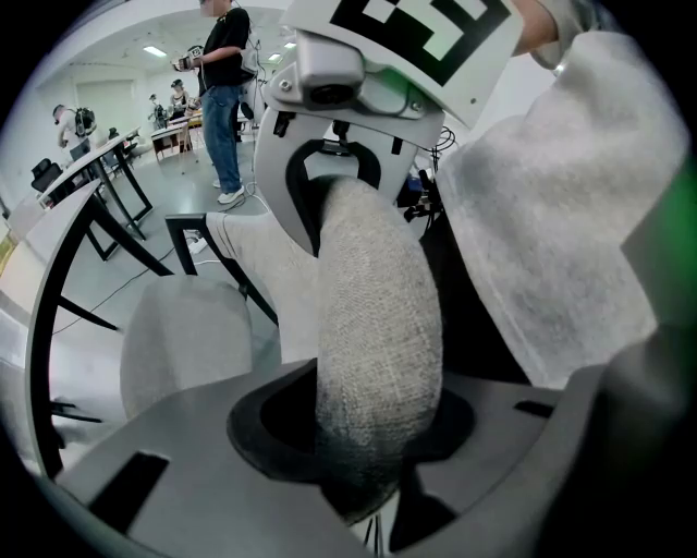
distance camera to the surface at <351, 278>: 0.09 m.
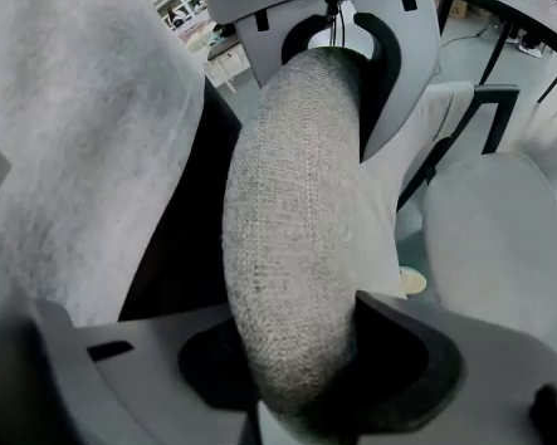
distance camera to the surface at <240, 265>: 0.08 m.
